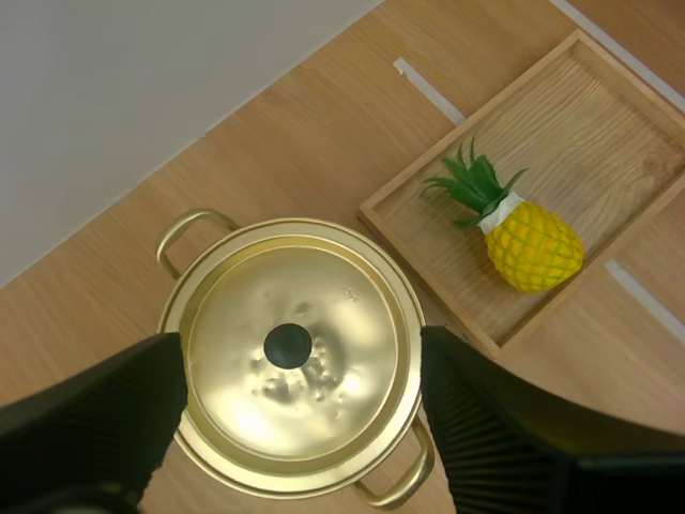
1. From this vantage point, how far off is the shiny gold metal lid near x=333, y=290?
0.269 m
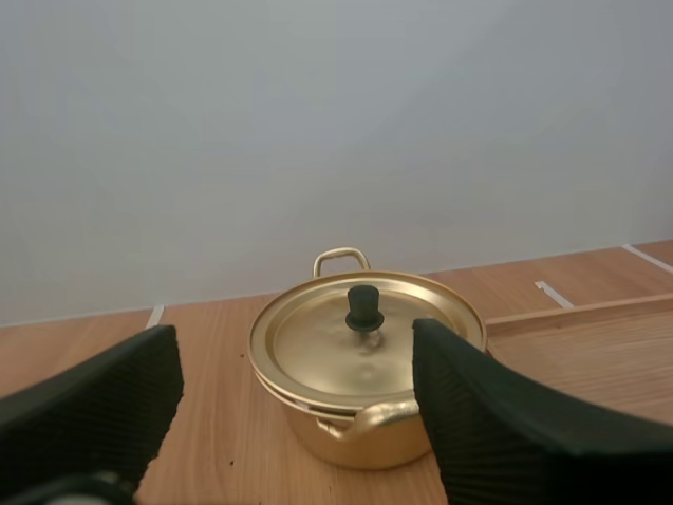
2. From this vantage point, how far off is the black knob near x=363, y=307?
0.288 m
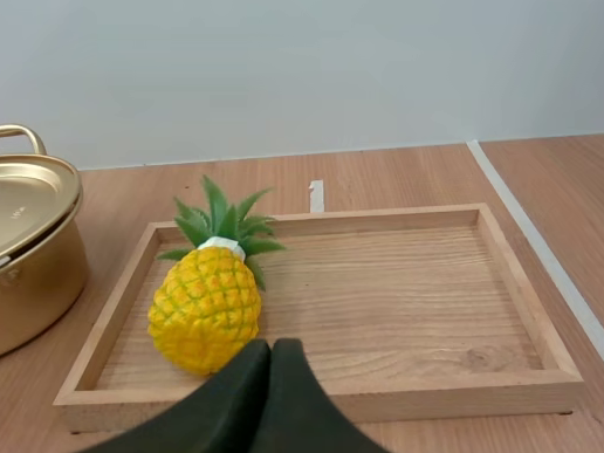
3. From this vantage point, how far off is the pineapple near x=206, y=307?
0.221 m
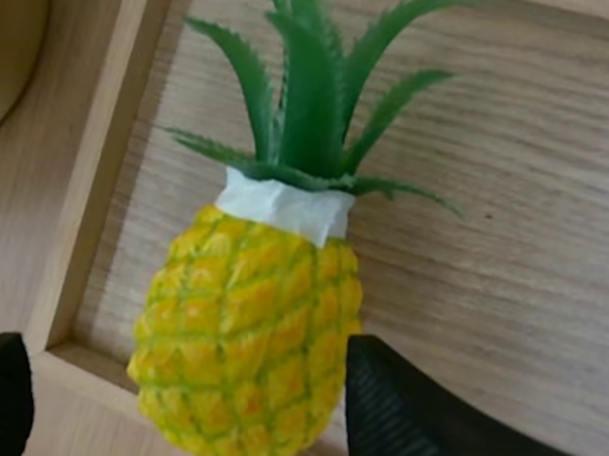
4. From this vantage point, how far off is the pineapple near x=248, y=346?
0.126 m
